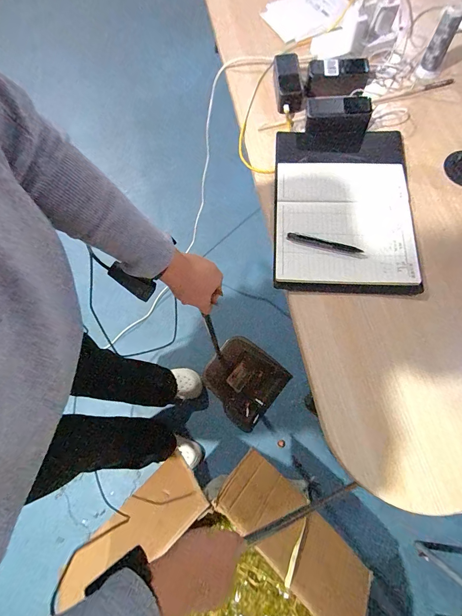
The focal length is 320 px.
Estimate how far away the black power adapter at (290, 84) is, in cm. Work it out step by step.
Edges: (284, 54), (292, 114)
Actual size ~ 13.5 cm
Apparent size = sqrt((292 - 284)**2 + (114 - 54)**2) = 61 px
Depth = focal length * actual size / apparent size = 320 * 13.5 / 61 = 70.8 cm
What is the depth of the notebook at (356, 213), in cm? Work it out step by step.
Edges: (367, 132), (366, 294)
Actual size ~ 31.2 cm
Apparent size = sqrt((367 - 366)**2 + (294 - 132)**2) = 162 px
Depth = focal length * actual size / apparent size = 320 * 31.2 / 162 = 61.6 cm
